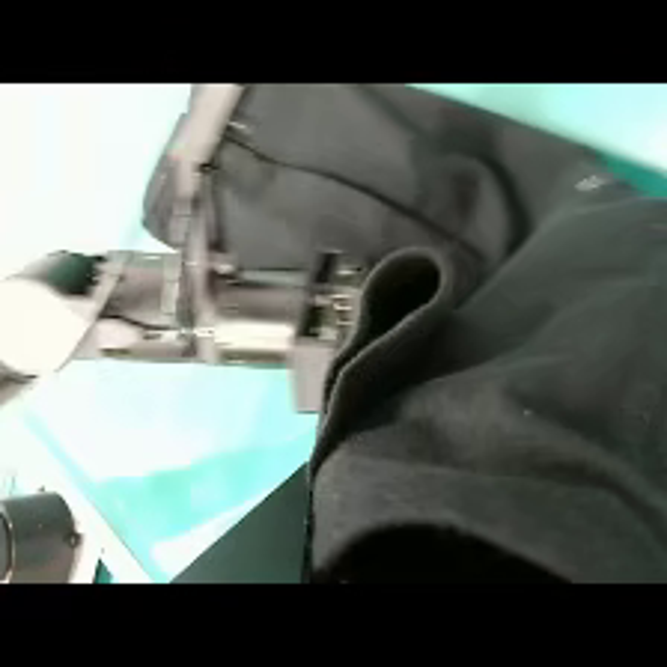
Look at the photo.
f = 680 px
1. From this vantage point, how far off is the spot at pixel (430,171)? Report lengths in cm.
41.4 cm
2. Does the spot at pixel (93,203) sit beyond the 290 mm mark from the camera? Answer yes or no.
Yes
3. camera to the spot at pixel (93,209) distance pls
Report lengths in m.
0.711 m
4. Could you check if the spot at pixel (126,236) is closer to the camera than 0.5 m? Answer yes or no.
No
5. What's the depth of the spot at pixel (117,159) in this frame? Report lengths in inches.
26.4 in
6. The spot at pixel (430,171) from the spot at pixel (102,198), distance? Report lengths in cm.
39.8 cm
